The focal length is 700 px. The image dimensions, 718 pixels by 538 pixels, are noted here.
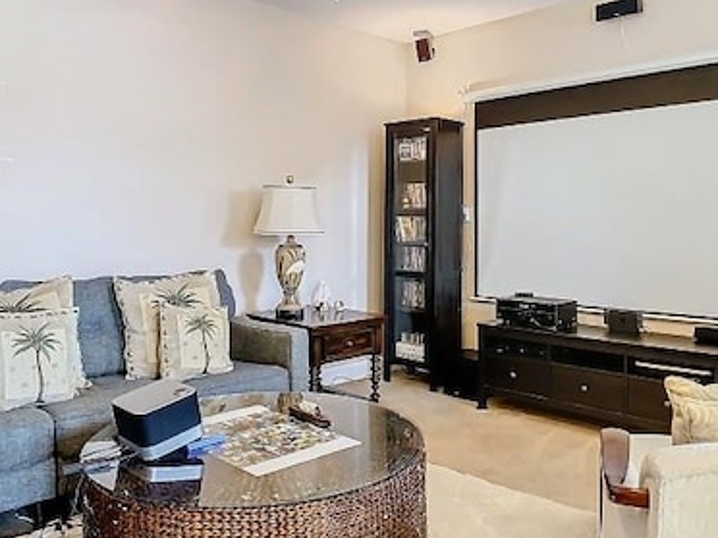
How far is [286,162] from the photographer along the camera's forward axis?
4613mm

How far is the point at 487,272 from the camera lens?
195 inches

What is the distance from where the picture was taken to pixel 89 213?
3683mm

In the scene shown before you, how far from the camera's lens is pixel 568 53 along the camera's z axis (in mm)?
4426

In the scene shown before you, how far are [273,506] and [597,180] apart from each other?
3.24m

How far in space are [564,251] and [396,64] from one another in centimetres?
196

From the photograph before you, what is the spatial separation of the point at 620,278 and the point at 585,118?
1010mm

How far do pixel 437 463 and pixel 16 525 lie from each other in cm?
180

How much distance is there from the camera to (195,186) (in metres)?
4.13

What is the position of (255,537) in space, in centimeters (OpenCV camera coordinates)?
(-26, 66, 178)

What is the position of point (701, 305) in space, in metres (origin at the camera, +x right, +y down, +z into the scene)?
(1.89, 0.20, 3.92)

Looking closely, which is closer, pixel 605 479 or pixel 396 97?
pixel 605 479

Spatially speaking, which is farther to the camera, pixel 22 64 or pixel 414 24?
pixel 414 24

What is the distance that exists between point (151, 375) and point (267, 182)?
164 centimetres

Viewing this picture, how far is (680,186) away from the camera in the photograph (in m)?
3.95

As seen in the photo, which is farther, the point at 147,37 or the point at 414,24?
the point at 414,24

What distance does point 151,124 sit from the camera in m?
3.90

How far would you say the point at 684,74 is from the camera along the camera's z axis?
12.8ft

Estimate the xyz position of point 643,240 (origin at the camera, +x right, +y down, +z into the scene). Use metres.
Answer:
(1.66, -0.17, 4.12)

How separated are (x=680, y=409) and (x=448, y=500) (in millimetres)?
1484

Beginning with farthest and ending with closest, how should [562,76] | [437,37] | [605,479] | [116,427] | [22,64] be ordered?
1. [437,37]
2. [562,76]
3. [22,64]
4. [116,427]
5. [605,479]

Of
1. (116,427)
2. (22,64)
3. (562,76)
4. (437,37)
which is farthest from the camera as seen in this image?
(437,37)

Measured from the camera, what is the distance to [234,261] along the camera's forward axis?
14.3ft
